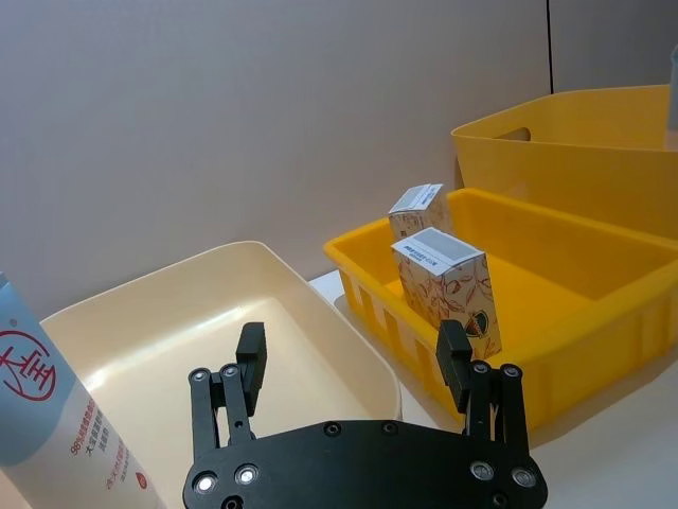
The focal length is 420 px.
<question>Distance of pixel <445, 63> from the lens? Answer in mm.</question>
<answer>It's 492 mm away.</answer>
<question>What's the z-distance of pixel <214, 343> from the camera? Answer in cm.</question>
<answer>About 43.7 cm from the camera.</answer>
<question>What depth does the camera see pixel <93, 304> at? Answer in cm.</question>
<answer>Maybe 42.1 cm.</answer>
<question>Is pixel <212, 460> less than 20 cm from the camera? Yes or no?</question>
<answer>Yes.</answer>
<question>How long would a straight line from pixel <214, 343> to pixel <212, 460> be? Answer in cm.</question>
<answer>I get 33.6 cm.</answer>
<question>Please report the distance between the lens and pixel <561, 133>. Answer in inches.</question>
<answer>I'd say 22.3 in.</answer>
